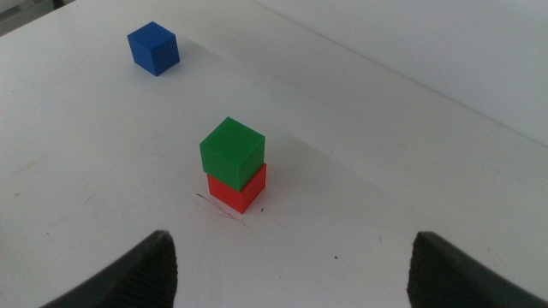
### Gripper needs to go left or right to reach the red cube? Answer in a sentence.
I'd say left.

### How far is the red cube beyond where the jaws currently end, along the gripper axis? Tell me briefly.
11.6 in ahead.

